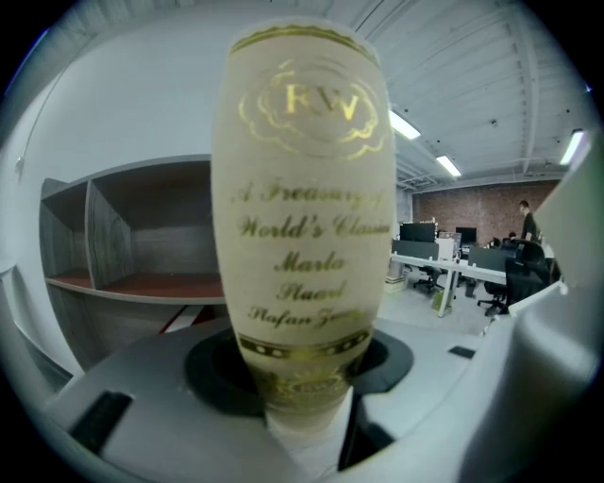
From the lens, the spot at (172, 252) is about 27 cm away.
The camera depth at the spot at (398, 177) is 358 cm.
Of the spot at (209, 224) and the spot at (434, 261), the one farther from the camera is the spot at (434, 261).
The Euclidean distance from the spot at (427, 248) to the spot at (209, 224) measures 242 cm.
Of the spot at (428, 189) and the spot at (182, 209), nearest the camera position is the spot at (182, 209).
The spot at (427, 248) has a depth from the camera of 165 cm.
